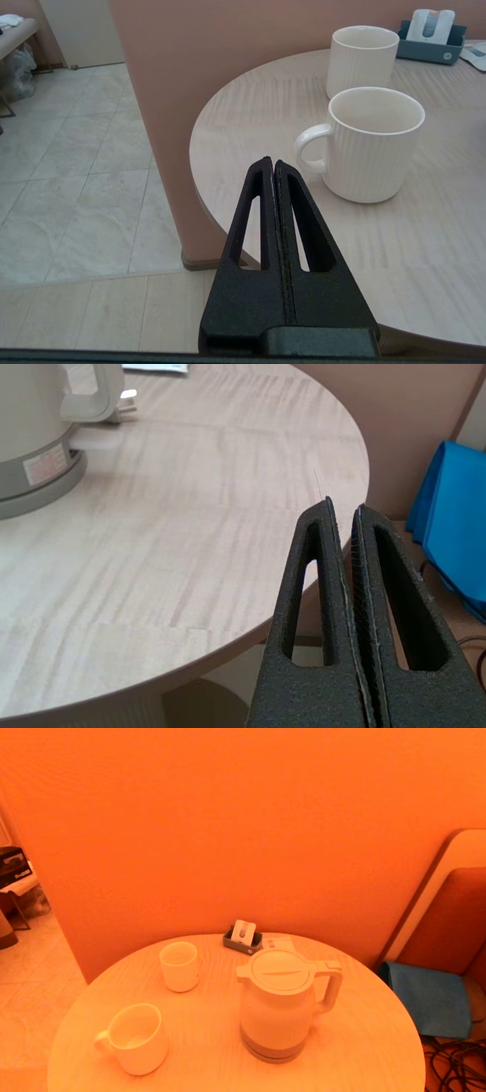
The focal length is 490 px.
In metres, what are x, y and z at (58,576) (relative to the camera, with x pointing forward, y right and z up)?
(0.369, -0.130, -0.022)

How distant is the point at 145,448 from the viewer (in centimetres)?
48.6

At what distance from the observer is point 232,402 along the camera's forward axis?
21.30 inches

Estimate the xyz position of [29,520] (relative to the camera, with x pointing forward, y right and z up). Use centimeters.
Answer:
(40.9, -16.6, 2.0)

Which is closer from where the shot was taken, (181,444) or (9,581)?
(9,581)

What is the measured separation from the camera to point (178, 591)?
359mm

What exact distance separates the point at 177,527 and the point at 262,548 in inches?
2.84

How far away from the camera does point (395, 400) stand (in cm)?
77.2

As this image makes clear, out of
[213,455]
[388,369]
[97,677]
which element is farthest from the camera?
[388,369]

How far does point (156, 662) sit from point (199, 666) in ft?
0.088

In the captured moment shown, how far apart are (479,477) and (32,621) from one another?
65.7cm

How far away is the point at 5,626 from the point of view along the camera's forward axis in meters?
0.338

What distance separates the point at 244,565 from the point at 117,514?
11.9 centimetres

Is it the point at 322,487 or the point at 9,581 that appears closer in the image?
the point at 9,581

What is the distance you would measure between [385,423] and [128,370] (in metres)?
0.439

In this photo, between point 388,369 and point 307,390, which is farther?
point 388,369

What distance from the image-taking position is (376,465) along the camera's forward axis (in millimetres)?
869

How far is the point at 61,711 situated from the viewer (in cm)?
29.7

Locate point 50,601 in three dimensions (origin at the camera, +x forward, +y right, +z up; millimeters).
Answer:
(353, -129, -38)

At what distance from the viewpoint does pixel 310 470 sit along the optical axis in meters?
0.466

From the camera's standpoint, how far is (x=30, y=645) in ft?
1.075

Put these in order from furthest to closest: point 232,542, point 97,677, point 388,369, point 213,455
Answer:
point 388,369
point 213,455
point 232,542
point 97,677

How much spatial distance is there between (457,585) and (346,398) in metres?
0.346
